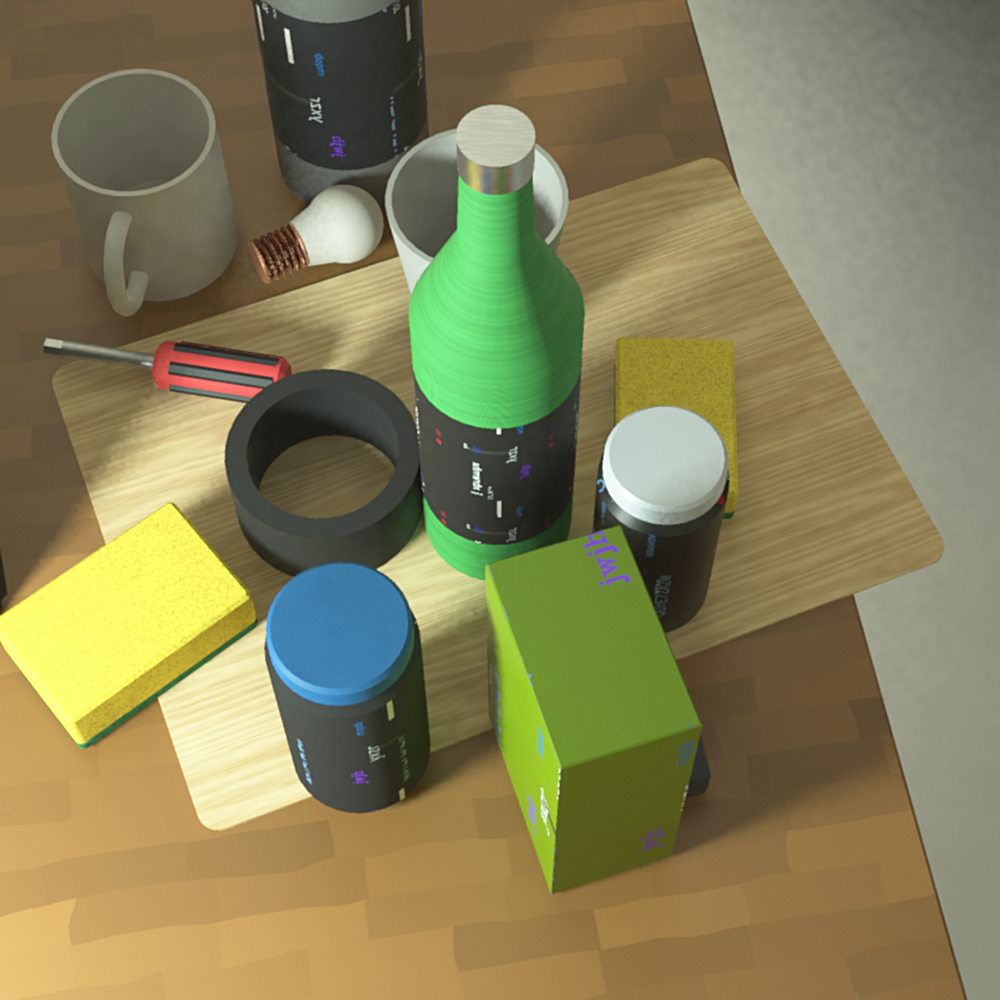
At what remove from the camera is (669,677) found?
0.753 metres

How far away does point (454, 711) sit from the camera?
3.025ft

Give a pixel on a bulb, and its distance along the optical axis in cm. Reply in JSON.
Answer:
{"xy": [321, 234], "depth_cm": 102.0}

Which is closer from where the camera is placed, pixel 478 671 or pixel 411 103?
pixel 478 671

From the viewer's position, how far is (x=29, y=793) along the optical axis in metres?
0.904

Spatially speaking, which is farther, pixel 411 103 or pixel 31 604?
pixel 411 103

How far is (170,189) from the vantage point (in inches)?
38.07

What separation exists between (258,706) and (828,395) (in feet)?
1.131

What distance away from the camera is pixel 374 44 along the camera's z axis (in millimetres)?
957

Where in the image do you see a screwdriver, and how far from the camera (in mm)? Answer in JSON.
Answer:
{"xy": [188, 366], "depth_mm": 989}

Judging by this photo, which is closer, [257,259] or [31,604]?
[31,604]

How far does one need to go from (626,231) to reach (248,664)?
33.1 centimetres

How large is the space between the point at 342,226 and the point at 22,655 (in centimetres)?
29.0

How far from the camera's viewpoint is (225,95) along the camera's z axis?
1115 millimetres

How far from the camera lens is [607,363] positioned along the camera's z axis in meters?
1.020

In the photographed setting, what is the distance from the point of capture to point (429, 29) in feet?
3.739

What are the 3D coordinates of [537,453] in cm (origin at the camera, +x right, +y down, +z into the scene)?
(1.7, -2.1, 85.3)

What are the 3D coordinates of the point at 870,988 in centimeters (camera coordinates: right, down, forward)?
(16.9, 22.3, 85.8)

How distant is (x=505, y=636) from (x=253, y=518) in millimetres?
194
